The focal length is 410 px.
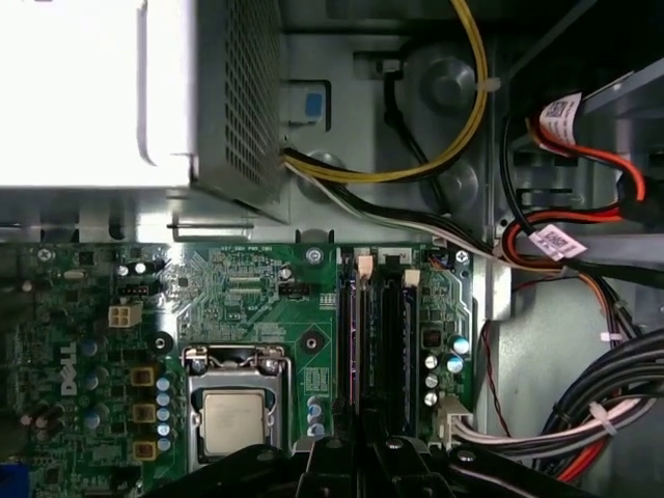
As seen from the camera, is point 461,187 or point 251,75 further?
point 461,187

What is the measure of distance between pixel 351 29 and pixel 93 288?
183 mm

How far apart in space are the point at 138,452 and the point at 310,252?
129 mm

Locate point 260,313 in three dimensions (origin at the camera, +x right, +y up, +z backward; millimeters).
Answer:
(-35, -30, -203)

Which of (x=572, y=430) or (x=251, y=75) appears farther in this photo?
(x=572, y=430)

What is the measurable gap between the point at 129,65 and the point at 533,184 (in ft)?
0.653

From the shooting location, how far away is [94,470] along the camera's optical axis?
20.4cm

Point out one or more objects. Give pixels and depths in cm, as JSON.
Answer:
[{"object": "CPU socket", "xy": [234, 415], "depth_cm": 19.9}]

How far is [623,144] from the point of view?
0.614ft

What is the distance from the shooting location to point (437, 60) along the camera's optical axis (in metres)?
0.211

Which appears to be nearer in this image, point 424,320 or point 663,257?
point 663,257

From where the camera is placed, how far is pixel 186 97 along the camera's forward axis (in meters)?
0.060

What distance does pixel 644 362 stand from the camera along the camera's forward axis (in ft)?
0.486

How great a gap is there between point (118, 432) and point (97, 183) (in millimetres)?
188

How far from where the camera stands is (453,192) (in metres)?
0.212

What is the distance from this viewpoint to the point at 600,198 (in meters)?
0.209

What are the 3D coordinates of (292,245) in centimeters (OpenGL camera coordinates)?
(-2.0, 0.4, -20.3)

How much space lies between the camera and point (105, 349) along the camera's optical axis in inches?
7.96
